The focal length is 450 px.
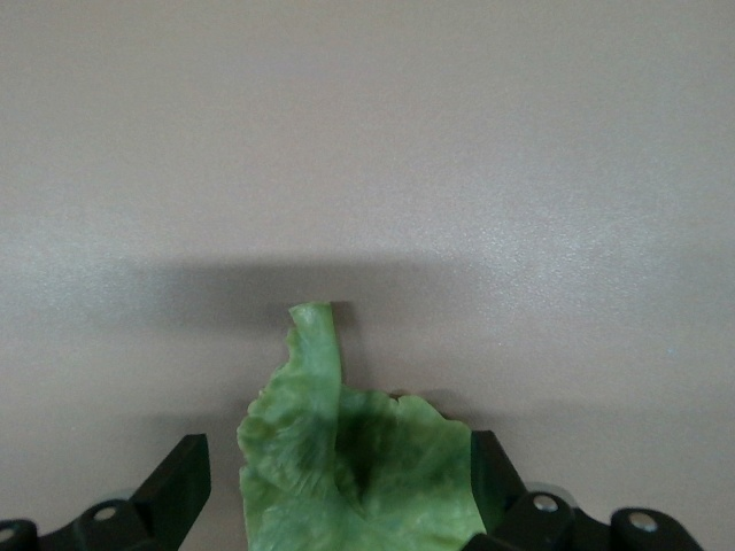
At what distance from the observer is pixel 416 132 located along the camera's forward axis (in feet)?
0.60

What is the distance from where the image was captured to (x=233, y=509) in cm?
19.0

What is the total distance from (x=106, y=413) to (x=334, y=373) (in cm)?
10.4

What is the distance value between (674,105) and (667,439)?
13.3cm

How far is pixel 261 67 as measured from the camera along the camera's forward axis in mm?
186

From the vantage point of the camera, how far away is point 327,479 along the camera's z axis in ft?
0.58

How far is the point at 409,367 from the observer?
0.601 feet

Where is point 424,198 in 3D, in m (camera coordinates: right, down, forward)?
(0.022, -0.032, 0.182)

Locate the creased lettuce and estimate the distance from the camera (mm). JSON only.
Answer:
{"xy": [368, 471], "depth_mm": 181}

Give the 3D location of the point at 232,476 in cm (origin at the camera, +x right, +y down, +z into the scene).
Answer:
(-5.9, 8.6, 19.1)

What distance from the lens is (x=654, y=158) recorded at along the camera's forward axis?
0.17 meters

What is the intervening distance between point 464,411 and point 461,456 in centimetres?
1.7

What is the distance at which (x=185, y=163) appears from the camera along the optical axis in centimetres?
18.9

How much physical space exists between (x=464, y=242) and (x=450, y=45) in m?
0.08

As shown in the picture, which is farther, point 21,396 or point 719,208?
point 21,396

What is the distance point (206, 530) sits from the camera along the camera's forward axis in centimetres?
19.0
